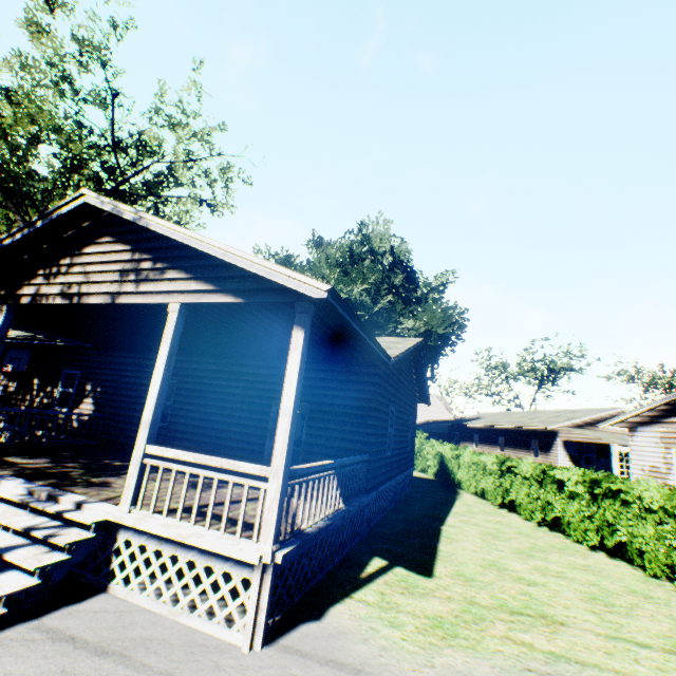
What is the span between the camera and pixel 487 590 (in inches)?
259

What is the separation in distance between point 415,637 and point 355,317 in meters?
4.70

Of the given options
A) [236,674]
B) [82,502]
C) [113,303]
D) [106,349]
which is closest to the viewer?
[236,674]

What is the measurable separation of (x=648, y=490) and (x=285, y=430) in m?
10.3

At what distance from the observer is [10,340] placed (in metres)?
13.6

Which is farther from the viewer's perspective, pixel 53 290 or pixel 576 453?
pixel 576 453

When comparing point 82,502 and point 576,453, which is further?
point 576,453

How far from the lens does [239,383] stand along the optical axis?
1102 cm

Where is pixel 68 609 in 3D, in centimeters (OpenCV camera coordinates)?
(-355, 357, 444)

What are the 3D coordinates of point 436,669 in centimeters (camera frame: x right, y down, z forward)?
(123, 411, 420)

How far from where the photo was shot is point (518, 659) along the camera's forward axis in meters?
4.59

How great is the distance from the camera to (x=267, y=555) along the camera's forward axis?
4285 millimetres

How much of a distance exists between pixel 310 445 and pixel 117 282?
625cm

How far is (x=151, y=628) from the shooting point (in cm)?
428

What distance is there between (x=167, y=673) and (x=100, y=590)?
2.15 m

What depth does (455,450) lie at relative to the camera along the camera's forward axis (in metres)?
20.2

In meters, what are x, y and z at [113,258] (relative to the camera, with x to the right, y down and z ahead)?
(-4.60, -1.63, 6.93)

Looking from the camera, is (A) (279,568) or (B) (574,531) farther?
(B) (574,531)

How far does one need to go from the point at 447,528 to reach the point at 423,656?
7.00m

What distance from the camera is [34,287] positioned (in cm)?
755

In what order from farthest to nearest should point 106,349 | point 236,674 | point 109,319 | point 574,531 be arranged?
point 106,349, point 574,531, point 109,319, point 236,674

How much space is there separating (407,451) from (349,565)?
910 cm

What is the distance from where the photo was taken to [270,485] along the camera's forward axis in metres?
4.55
